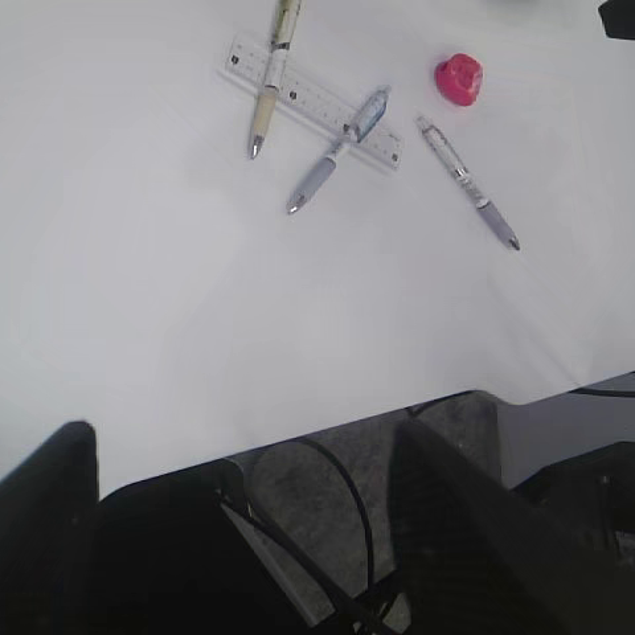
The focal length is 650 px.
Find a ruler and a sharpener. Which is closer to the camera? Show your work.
Ruler: at (319, 103), depth ~ 50.6 cm
Sharpener: at (461, 76), depth ~ 56.6 cm
Comparison: 50.6 < 56.6
Answer: ruler
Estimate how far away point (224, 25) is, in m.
0.47
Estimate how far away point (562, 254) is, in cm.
63.9
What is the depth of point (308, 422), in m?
0.47
